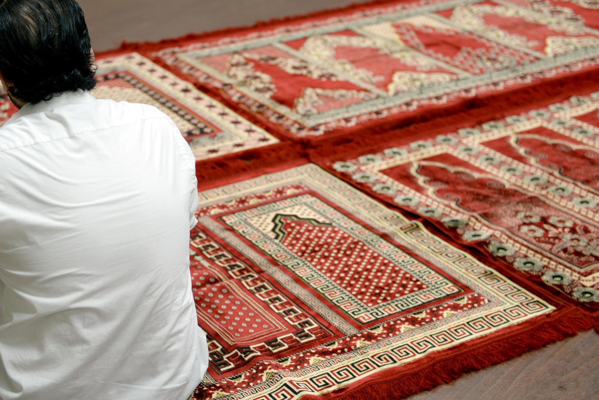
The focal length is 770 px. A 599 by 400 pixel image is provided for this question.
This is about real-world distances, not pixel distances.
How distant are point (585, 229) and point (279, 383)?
140 centimetres

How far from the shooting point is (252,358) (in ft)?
6.76

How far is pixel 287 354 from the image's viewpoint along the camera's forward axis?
6.86 ft

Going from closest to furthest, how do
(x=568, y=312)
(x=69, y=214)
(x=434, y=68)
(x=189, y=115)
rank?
(x=69, y=214), (x=568, y=312), (x=189, y=115), (x=434, y=68)

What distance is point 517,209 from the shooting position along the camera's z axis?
9.46ft

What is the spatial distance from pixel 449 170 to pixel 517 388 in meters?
1.26

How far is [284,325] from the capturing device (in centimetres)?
221

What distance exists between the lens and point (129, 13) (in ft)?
15.4

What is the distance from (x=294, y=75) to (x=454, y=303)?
1.92m

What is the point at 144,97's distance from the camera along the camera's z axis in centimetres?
359

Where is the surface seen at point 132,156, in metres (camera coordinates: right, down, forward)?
(-0.33, -0.09, 1.51)

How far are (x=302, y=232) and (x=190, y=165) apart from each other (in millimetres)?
1082

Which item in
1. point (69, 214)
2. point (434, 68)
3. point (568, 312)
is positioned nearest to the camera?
point (69, 214)

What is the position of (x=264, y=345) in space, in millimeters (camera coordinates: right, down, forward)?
(-97, 402, 2118)

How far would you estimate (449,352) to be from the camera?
2.13 m

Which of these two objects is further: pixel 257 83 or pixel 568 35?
pixel 568 35

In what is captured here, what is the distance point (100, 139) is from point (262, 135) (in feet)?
6.18

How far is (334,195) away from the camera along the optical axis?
293cm

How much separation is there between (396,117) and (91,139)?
2267 millimetres

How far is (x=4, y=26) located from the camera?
140 cm

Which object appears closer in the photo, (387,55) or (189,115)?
(189,115)

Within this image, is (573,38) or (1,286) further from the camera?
(573,38)

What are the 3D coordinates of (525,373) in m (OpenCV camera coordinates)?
(0.61, 0.47, 2.11)
